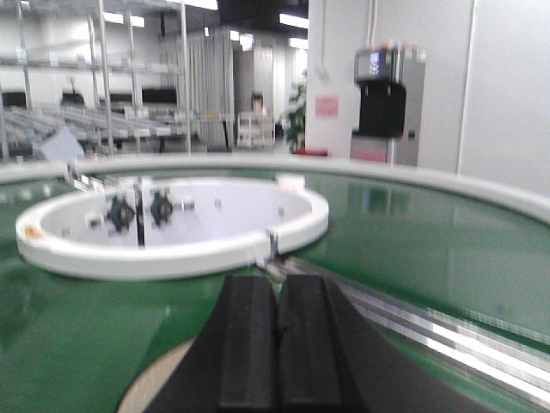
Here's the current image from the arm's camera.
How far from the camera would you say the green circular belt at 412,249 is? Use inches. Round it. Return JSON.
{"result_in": 31}
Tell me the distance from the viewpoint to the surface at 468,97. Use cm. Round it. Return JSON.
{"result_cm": 305}
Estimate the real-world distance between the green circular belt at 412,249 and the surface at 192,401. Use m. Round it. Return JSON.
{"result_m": 0.76}
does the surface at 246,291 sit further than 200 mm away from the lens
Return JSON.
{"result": false}
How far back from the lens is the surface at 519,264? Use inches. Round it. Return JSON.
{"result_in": 28}
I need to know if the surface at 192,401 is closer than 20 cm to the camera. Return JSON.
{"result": true}
